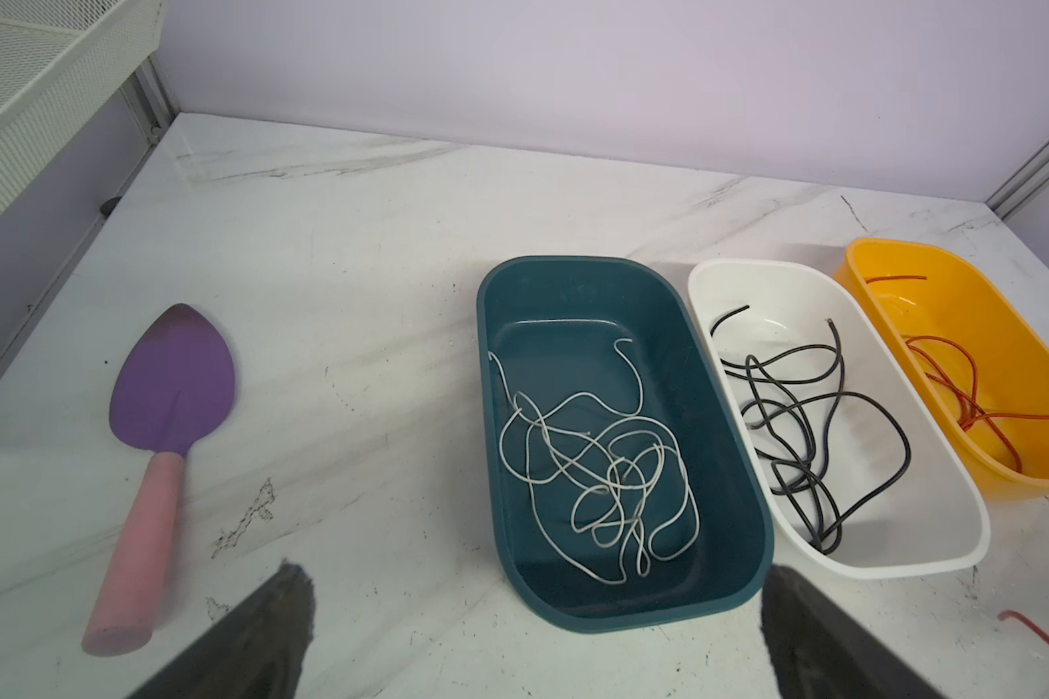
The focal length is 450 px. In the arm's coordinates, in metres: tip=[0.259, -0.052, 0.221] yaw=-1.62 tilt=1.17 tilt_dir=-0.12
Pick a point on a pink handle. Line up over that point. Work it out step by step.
Pink handle: pixel (119, 631)
Going straight down, the gripper lands at: (477, 687)
Gap right in the picture: about -0.169 m
Gap up in the picture: about 0.017 m
Picture right, in the arm's axes = (cos(yaw), sin(yaw)) = (cos(-1.62), sin(-1.62)) = (-0.049, -0.999)
Picture up, in the arm's axes = (-sin(yaw), cos(yaw)) = (0.999, -0.049)
Move = gap right * picture right + gap up * picture up = -0.169 * (-0.049, -0.999) + 0.017 * (0.999, -0.049) = (0.025, 0.168) m
Target = tip + move = (0.259, -0.052) + (0.025, 0.168) = (0.284, 0.116) m
Distance to move = sqrt(0.025^2 + 0.168^2) = 0.170 m
Already lined up (within 0.02 m)? 0.170 >= 0.02, so no
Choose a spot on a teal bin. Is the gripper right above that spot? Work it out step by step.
Teal bin: pixel (555, 305)
Going straight down, the gripper lands at: (477, 687)
Gap right in the picture: about 0.045 m
Gap up in the picture: about 0.250 m
Picture right, in the arm's axes = (cos(yaw), sin(yaw)) = (cos(-1.62), sin(-1.62)) = (-0.049, -0.999)
Picture up, in the arm's axes = (-sin(yaw), cos(yaw)) = (0.999, -0.049)
Move = gap right * picture right + gap up * picture up = 0.045 * (-0.049, -0.999) + 0.250 * (0.999, -0.049) = (0.248, -0.057) m
Target = tip + move = (0.259, -0.052) + (0.248, -0.057) = (0.507, -0.109) m
Distance to move = sqrt(0.248^2 + (-0.057)^2) = 0.254 m
Lined up (within 0.02 m)? 0.254 >= 0.02, so no
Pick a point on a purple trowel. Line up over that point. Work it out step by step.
Purple trowel: pixel (173, 391)
Going straight down, the gripper lands at: (477, 687)
Gap right in the picture: about -0.219 m
Gap up in the picture: about 0.150 m
Picture right, in the arm's axes = (cos(yaw), sin(yaw)) = (cos(-1.62), sin(-1.62)) = (-0.049, -0.999)
Picture up, in the arm's axes = (-sin(yaw), cos(yaw)) = (0.999, -0.049)
Move = gap right * picture right + gap up * picture up = -0.219 * (-0.049, -0.999) + 0.150 * (0.999, -0.049) = (0.161, 0.211) m
Target = tip + move = (0.259, -0.052) + (0.161, 0.211) = (0.420, 0.159) m
Distance to move = sqrt(0.161^2 + 0.211^2) = 0.265 m
Already lined up (within 0.02 m)? 0.265 >= 0.02, so no
